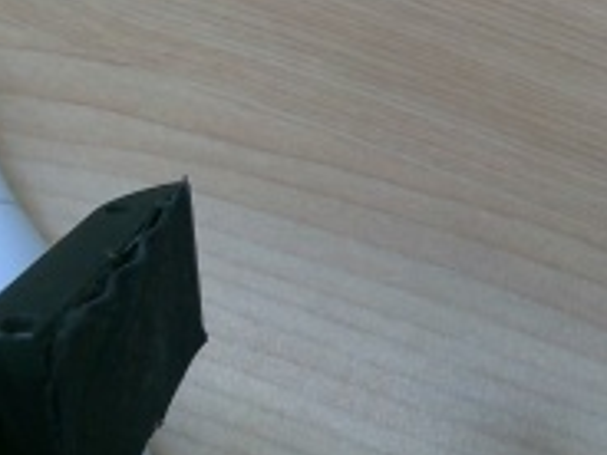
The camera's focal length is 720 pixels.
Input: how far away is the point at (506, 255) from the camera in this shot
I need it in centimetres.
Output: 16.2 cm.
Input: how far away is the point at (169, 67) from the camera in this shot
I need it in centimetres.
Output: 18.7 cm.
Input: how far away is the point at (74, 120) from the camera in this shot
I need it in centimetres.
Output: 18.1 cm.
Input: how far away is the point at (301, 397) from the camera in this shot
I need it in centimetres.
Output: 15.1 cm.
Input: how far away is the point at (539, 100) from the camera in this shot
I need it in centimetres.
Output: 17.8 cm.
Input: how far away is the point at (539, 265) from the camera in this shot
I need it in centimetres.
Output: 16.0 cm.
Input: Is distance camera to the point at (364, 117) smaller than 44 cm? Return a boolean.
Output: True
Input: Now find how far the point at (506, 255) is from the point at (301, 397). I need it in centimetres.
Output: 5.5 cm.
